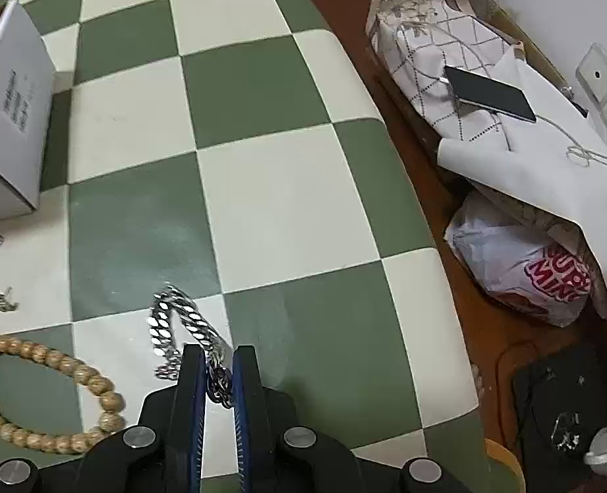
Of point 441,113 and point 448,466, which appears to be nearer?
point 448,466

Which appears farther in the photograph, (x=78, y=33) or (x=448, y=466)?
(x=78, y=33)

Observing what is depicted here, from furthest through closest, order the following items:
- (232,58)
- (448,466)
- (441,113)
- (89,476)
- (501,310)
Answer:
(501,310)
(441,113)
(232,58)
(448,466)
(89,476)

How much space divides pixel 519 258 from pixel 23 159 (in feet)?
1.96

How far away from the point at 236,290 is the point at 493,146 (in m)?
0.48

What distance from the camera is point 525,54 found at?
0.62m

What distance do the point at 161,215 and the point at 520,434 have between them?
65.0 cm

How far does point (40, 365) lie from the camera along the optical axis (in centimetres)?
16.2

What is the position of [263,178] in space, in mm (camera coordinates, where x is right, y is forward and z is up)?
(-20, 204, 35)

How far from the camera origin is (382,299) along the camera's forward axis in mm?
185

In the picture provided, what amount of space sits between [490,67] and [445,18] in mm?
124

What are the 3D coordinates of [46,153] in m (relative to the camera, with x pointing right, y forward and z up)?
(-0.152, 0.205, 0.058)

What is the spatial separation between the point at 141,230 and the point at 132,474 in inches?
5.81

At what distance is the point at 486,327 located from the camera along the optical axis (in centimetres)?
62.4

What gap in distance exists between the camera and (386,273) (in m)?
0.19

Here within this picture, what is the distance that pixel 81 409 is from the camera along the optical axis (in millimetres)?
157

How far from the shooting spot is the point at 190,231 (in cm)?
19.2

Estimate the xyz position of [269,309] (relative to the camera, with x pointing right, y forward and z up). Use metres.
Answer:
(-0.015, 0.180, -0.028)

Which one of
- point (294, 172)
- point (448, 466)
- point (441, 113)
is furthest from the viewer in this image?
point (441, 113)

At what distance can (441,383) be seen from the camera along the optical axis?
0.17 meters

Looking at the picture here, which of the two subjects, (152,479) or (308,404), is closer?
(152,479)

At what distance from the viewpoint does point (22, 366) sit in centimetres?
16.0

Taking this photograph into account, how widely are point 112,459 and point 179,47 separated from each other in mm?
252
